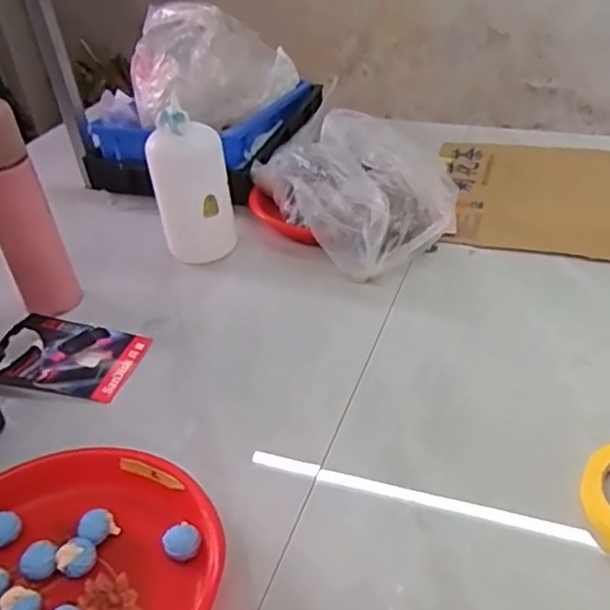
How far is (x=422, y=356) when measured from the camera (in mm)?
684

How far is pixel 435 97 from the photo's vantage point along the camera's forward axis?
2150 millimetres

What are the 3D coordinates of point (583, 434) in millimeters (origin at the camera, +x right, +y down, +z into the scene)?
(264, 122, 585)

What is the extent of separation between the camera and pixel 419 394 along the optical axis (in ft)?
2.112

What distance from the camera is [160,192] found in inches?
31.76

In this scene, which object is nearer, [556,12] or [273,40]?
[556,12]

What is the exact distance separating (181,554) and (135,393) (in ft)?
0.689

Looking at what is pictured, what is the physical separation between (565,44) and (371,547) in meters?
1.926

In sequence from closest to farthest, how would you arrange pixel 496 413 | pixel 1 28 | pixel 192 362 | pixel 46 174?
1. pixel 496 413
2. pixel 192 362
3. pixel 46 174
4. pixel 1 28

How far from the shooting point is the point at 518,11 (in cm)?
194.9

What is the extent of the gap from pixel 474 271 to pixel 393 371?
0.209 meters

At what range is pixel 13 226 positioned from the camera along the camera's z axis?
0.722m

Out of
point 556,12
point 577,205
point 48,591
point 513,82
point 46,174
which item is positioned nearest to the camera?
point 48,591

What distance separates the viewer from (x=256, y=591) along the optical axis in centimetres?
49.6

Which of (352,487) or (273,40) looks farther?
(273,40)

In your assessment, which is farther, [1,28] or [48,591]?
[1,28]

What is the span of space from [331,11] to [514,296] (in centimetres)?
171.7

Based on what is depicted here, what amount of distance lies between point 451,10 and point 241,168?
1.372 m

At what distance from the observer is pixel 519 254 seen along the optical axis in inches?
31.90

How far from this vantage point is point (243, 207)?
0.964 metres

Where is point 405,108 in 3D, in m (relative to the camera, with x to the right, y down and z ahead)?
(0.358, -0.692, 2.214)

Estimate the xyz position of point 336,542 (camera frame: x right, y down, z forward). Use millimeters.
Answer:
(26, 193, 520)

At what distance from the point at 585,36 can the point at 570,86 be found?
6.14 inches
